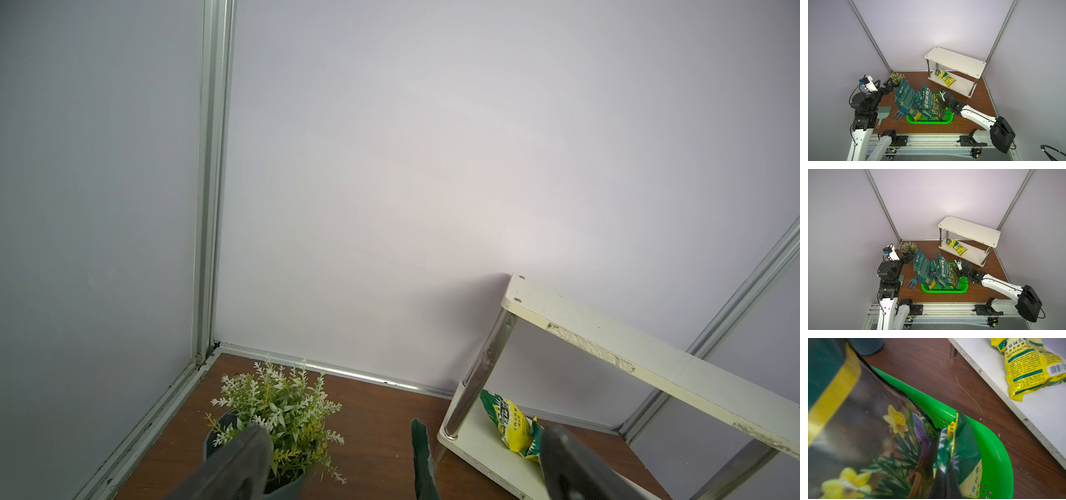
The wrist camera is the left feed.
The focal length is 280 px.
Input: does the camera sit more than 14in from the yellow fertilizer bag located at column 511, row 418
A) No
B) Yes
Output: B
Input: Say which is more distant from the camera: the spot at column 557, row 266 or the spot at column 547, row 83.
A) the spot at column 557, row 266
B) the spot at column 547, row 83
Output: A
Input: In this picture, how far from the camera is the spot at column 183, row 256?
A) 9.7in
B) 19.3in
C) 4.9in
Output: B
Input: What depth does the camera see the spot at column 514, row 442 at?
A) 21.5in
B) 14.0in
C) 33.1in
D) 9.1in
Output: A
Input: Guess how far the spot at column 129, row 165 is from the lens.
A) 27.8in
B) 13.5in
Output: B
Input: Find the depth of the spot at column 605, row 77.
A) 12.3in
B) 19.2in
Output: B
